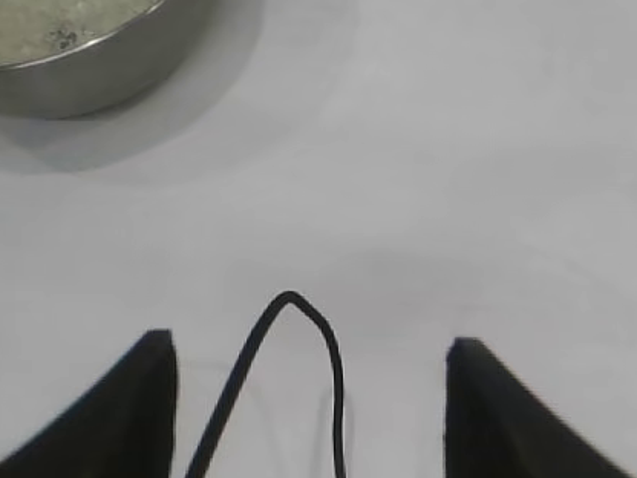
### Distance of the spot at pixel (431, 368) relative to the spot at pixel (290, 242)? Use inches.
Roughly 3.2 inches

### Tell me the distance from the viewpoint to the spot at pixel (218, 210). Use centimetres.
Roughly 35.8 centimetres

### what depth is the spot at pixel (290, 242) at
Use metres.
Roughly 0.347 metres

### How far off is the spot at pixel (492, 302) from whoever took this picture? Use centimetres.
Roughly 32.7 centimetres

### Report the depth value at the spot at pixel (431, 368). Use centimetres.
Roughly 31.7 centimetres

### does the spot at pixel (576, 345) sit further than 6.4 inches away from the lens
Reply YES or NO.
YES

